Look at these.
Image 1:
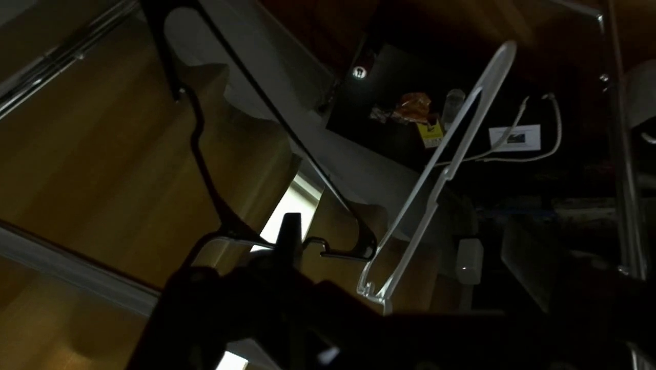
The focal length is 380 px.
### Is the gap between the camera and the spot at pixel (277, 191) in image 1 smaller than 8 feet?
yes

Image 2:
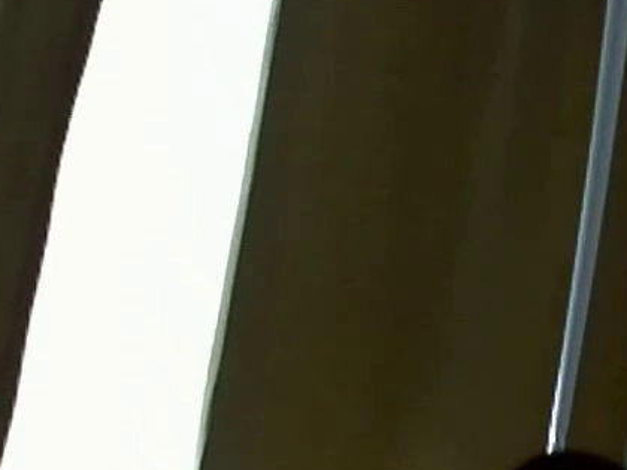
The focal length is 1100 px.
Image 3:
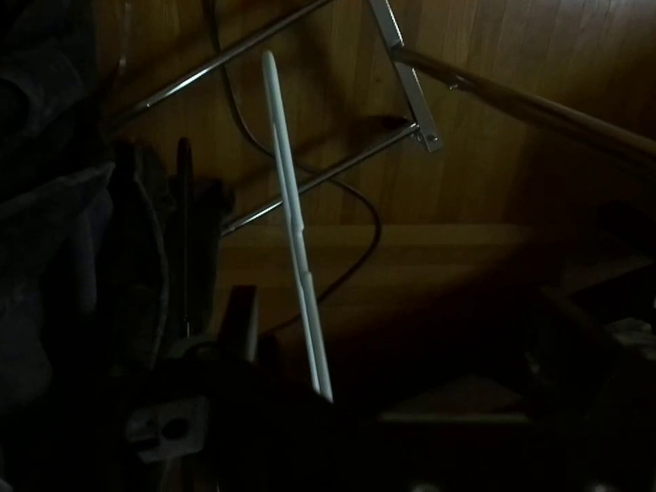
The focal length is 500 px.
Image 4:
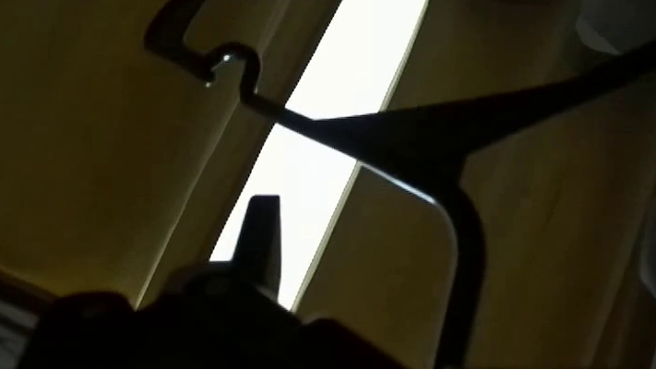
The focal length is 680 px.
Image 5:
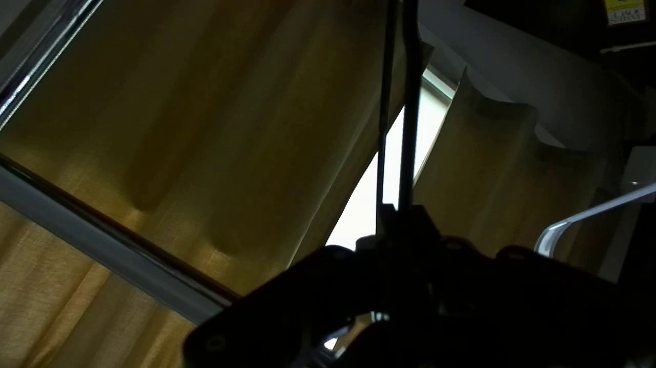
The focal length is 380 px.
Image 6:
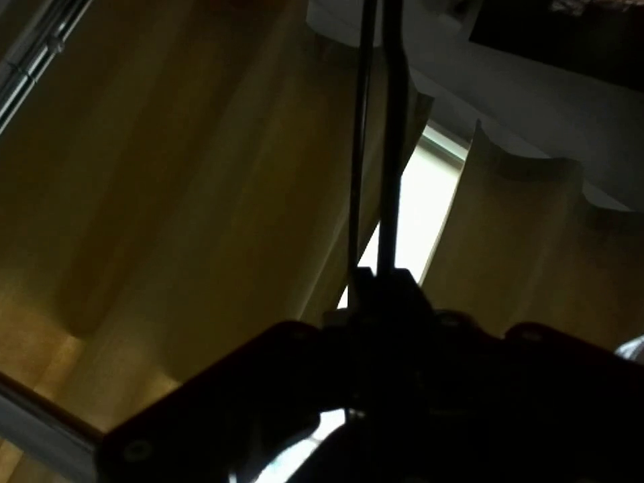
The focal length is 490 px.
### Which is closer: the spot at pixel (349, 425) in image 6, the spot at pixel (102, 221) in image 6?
Pretty sure it's the spot at pixel (349, 425) in image 6.

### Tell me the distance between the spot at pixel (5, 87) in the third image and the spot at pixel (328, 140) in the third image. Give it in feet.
The distance is about 1.8 feet.

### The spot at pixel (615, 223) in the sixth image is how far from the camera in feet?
4.8 feet, roughly.

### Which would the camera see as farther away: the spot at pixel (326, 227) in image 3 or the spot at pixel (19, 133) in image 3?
That's the spot at pixel (326, 227) in image 3.

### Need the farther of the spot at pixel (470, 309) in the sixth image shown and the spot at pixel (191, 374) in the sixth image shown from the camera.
The spot at pixel (470, 309) in the sixth image shown sits farther back.

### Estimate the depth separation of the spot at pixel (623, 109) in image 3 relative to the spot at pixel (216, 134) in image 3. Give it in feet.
Roughly 0.5 feet.

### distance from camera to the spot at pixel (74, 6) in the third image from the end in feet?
I'd say 3.1 feet.

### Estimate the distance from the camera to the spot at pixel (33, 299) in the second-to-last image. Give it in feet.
Somewhere near 2.8 feet.

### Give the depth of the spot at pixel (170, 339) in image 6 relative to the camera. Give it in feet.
Maybe 3.3 feet.

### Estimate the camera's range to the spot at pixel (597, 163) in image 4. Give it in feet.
I'd estimate 4.8 feet.

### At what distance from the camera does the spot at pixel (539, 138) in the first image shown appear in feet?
About 4.7 feet from the camera.

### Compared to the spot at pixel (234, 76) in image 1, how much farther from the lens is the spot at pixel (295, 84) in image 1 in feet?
Estimated 0.8 feet.

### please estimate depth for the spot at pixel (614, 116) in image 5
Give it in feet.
Looks like 5.4 feet.

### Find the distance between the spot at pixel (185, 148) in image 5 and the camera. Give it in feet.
Close to 3.2 feet.

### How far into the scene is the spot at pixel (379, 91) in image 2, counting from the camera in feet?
Depth: 4.0 feet.

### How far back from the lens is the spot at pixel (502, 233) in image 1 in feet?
Close to 6.4 feet.

